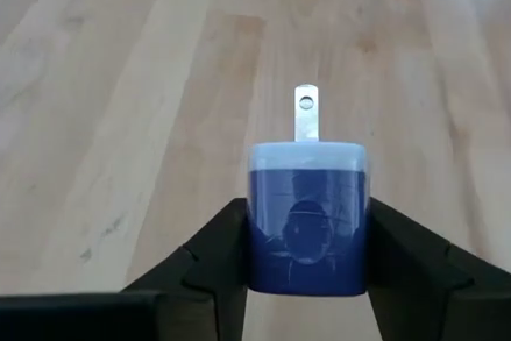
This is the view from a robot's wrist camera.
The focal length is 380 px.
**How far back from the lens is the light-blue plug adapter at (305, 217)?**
84 millimeters

